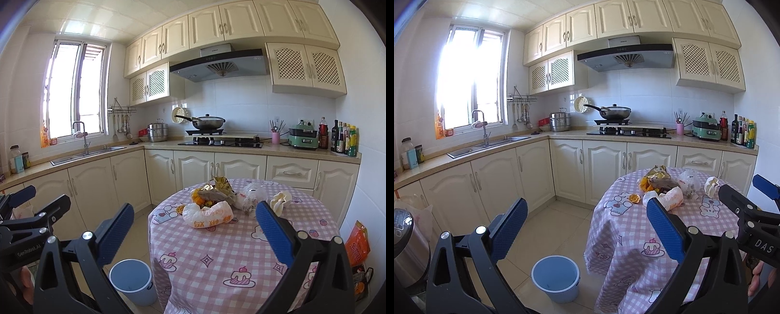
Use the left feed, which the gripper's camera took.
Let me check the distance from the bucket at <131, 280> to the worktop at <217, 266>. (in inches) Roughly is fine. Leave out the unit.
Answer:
33
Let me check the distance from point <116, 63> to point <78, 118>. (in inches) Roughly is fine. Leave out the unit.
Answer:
38
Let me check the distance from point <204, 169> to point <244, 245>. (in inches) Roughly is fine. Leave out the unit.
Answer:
38
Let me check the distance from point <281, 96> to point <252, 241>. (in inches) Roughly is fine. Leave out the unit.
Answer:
59
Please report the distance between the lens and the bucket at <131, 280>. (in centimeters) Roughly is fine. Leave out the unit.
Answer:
66
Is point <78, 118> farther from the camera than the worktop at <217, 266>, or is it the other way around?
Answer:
point <78, 118>
